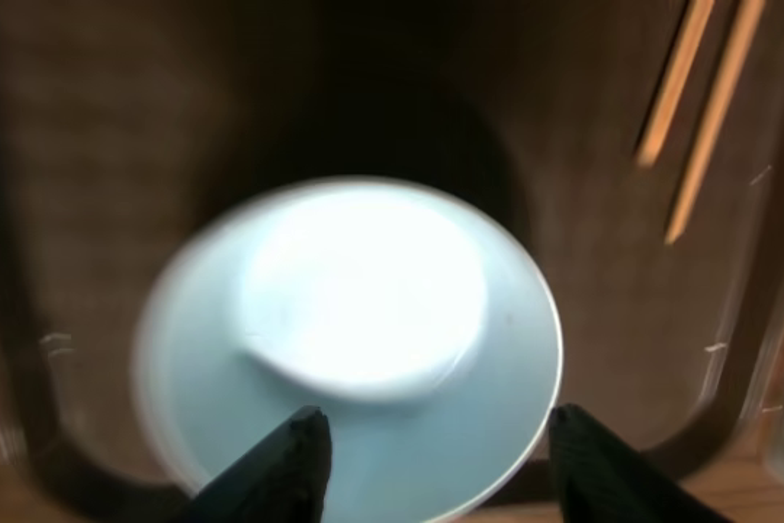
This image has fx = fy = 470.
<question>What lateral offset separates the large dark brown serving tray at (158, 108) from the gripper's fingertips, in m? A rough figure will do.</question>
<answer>Approximately 0.09 m to the left.</answer>
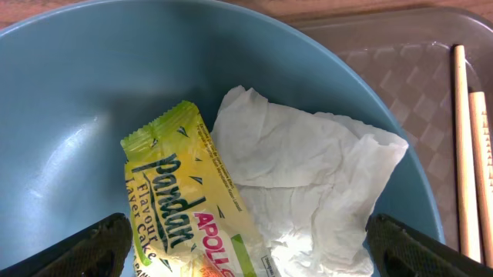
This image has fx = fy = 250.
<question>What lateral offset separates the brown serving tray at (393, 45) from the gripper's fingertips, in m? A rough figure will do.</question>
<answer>Approximately 0.09 m to the right.</answer>
